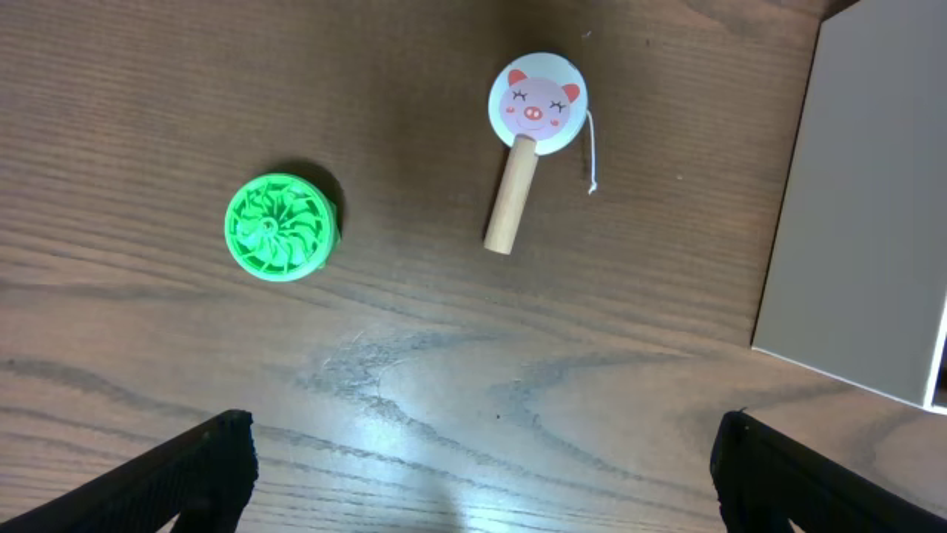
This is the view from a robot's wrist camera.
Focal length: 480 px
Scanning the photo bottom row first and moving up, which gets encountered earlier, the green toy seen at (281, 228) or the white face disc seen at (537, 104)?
The green toy.
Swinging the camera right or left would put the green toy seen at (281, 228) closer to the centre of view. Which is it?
Left.
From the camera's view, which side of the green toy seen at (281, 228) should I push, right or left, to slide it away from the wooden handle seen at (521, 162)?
Right.
